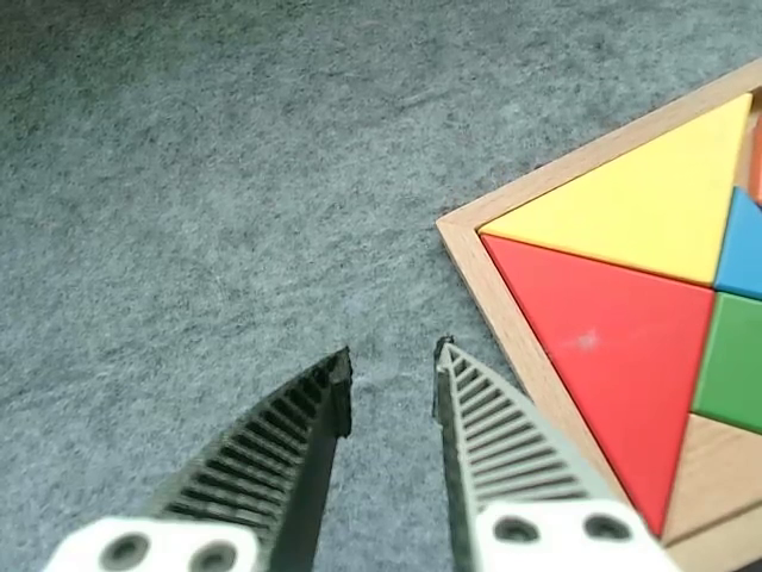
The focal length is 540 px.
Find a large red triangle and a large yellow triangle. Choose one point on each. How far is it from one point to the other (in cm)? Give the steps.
Large red triangle: pixel (620, 333), depth ≈ 15.3 cm
Large yellow triangle: pixel (647, 211), depth ≈ 16.4 cm
Difference across the image ≈ 3.8 cm
Depth difference = 16.4 − 15.3 = 1.1 cm
Distance = √(difference across the image² + depth difference²) = √(3.8² + 1.1²) = 4.0 cm
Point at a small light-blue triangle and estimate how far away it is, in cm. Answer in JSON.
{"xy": [739, 271], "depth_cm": 15.1}
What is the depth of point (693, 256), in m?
0.156
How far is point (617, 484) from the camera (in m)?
0.140
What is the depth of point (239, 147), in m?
0.228
